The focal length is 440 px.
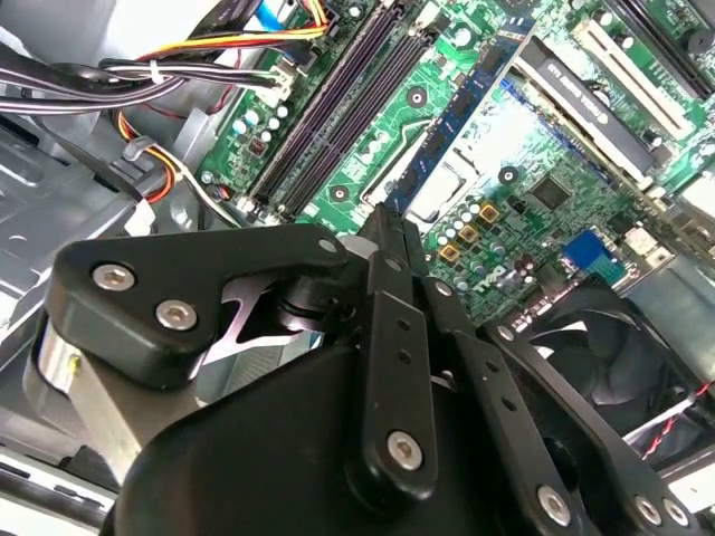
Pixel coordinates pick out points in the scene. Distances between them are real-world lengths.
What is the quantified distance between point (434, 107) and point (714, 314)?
0.179 meters

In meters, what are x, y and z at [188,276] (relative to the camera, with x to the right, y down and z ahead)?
(-0.031, 0.002, 0.081)

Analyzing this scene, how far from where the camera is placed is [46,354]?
7.5cm

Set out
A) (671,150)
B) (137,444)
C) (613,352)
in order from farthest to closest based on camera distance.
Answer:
(671,150), (613,352), (137,444)

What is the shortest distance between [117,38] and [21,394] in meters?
0.208

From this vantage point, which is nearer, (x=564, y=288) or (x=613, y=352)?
(x=613, y=352)

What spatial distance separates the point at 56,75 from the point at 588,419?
8.84 inches

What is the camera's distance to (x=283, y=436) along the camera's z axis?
0.212 ft

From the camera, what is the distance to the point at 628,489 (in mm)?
80

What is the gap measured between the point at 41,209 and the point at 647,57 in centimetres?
30.6

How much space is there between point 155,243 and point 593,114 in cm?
18.4

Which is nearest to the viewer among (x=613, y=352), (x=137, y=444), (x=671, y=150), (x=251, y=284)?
(x=137, y=444)

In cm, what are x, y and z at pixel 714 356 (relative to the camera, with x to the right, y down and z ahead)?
(16.7, 4.3, 20.3)

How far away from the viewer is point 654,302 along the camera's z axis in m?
0.247

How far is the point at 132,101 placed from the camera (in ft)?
0.685

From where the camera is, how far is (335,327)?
11.4 cm

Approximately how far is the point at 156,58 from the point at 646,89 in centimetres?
24.8

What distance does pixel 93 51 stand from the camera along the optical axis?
26.4 centimetres

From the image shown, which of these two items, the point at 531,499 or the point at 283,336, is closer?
the point at 531,499

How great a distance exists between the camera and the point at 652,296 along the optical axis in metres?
0.249

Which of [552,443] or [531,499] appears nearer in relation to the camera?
[531,499]

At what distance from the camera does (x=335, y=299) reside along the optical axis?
0.112 metres

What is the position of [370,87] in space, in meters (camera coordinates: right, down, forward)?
(0.008, -0.100, 0.248)
